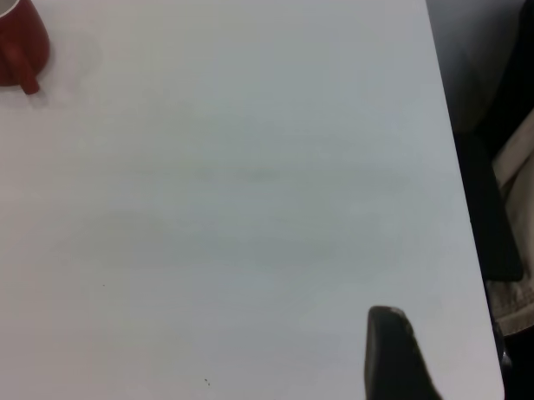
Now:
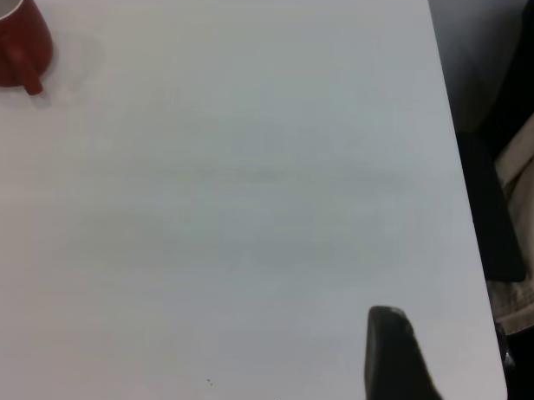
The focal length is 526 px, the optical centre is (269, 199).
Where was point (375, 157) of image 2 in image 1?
[373, 156]
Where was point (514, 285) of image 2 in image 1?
[513, 285]
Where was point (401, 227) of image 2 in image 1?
[399, 226]
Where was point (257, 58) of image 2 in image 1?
[255, 58]
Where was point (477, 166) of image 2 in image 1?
[474, 166]
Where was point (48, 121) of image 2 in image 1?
[45, 121]
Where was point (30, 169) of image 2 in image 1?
[27, 168]
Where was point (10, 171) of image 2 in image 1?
[7, 171]
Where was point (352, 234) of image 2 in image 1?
[350, 233]
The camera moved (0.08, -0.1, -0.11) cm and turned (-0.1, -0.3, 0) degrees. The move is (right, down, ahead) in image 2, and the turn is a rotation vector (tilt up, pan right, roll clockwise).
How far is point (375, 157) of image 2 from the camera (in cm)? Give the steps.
Match in image 1: (373, 156)
Lens distortion: small
Corrected for the turn = (373, 156) rotated by (0.1, 0.3, 0) degrees = (376, 155)
Disparity in y = 155 - 157 = -2 px, too small to triangulate
Depth ~ 56.5 cm
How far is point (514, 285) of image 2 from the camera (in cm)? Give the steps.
Match in image 1: (513, 285)
Lens distortion: small
Corrected for the turn = (513, 285) rotated by (0.1, 0.3, 0) degrees = (516, 284)
Disparity in x = 516 - 514 = 2 px, too small to triangulate
Depth ~ 78.8 cm
